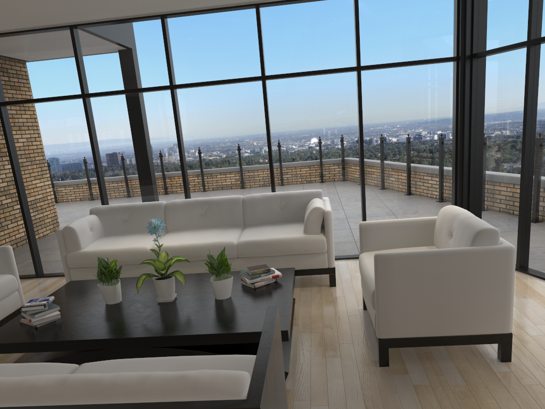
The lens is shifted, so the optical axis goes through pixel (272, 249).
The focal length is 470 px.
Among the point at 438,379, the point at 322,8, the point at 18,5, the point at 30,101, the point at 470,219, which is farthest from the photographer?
the point at 30,101

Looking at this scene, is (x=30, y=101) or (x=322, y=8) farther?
(x=30, y=101)

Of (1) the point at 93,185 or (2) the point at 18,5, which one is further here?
(1) the point at 93,185

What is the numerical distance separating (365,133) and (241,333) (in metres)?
3.02

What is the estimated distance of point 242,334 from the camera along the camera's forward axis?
2856mm

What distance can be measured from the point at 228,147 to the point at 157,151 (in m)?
0.81

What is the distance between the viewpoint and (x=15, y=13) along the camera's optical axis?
4300 millimetres

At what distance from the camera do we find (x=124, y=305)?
3.48 metres

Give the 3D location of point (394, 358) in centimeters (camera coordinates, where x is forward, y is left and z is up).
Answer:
(310, -80, -72)

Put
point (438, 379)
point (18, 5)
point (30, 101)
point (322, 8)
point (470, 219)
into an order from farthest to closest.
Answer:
point (30, 101), point (322, 8), point (18, 5), point (470, 219), point (438, 379)

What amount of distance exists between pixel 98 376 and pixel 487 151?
4.39 meters

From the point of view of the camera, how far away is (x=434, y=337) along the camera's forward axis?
9.58ft

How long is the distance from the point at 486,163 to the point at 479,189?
287 mm

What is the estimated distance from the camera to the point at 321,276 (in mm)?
4853

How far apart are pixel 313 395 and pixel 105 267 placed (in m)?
1.84

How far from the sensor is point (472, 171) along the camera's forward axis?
16.1ft

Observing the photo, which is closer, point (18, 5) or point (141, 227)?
point (18, 5)

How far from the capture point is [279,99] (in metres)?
5.00

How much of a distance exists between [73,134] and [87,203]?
2.56 feet

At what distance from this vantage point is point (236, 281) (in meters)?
3.81

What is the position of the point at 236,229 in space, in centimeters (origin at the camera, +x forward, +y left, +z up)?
(489, 37, 21)

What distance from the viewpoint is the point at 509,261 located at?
9.05 feet

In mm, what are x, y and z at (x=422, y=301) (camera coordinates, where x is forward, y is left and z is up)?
(2861, -916, -317)
